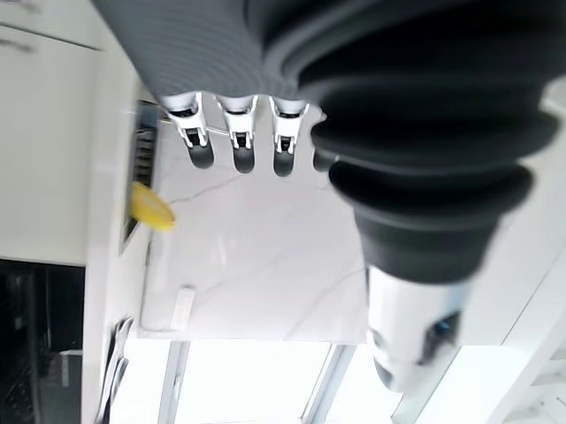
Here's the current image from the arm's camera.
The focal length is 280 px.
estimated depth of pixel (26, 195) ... 56 cm
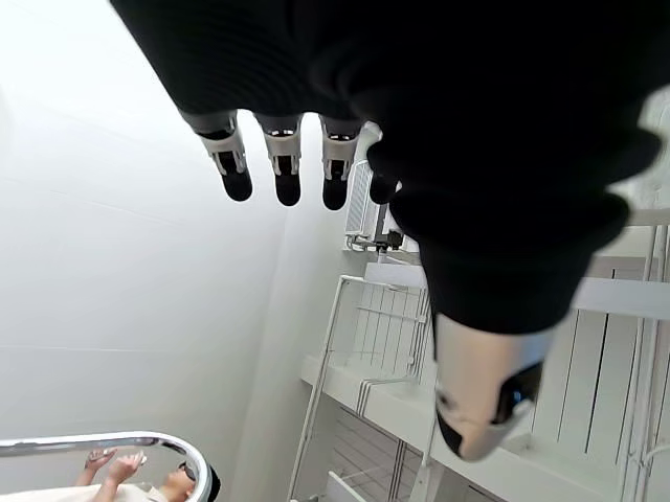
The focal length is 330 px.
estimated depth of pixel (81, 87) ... 117 cm
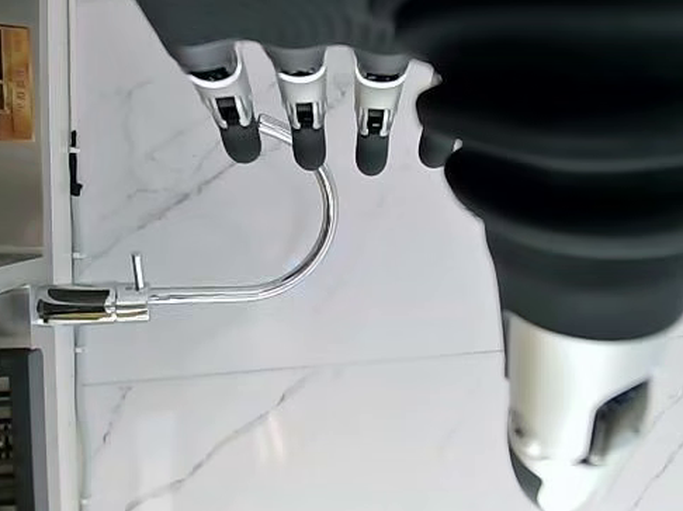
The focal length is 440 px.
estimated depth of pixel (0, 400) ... 43 cm
